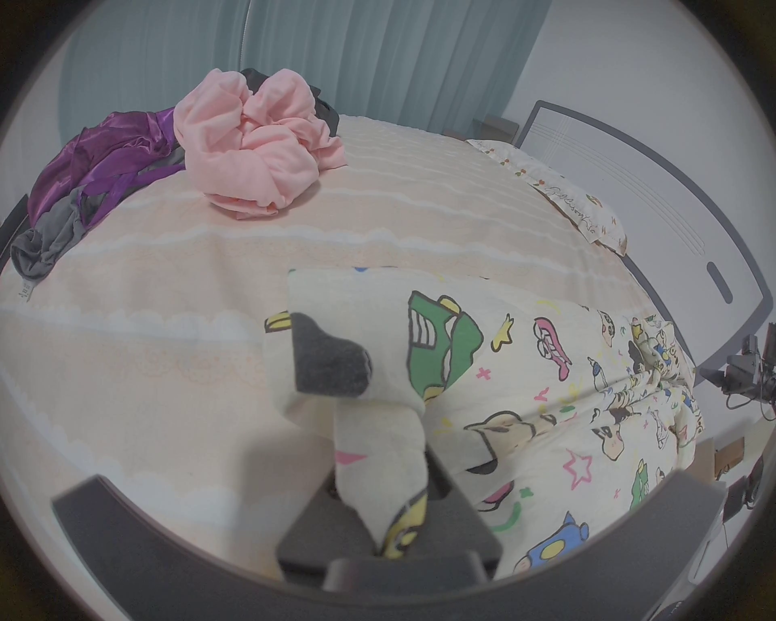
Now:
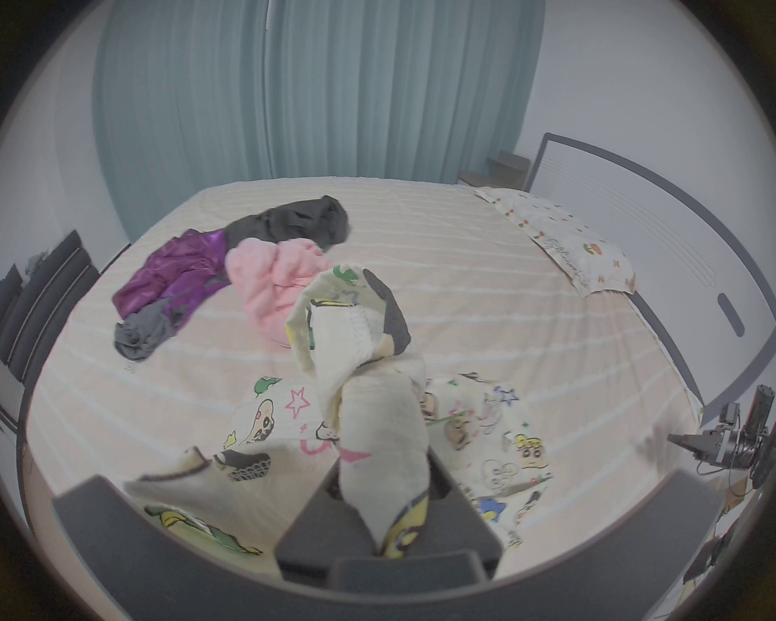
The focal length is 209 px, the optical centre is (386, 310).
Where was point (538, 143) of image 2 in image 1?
[529, 109]
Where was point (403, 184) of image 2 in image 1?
[389, 124]
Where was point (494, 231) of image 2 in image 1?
[495, 171]
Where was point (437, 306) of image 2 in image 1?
[469, 205]
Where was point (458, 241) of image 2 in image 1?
[465, 167]
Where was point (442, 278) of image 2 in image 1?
[462, 186]
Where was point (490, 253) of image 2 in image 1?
[499, 184]
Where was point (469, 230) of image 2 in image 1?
[471, 163]
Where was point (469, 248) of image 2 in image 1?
[478, 174]
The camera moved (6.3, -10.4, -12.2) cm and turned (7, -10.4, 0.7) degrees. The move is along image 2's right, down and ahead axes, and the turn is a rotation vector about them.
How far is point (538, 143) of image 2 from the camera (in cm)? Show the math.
In image 1: (529, 109)
Lens distortion: too large to triangulate
Estimated depth ≈ 86.2 cm
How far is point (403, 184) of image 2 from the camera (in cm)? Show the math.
In image 1: (389, 124)
Lens distortion: too large to triangulate
Estimated depth ≈ 93.5 cm
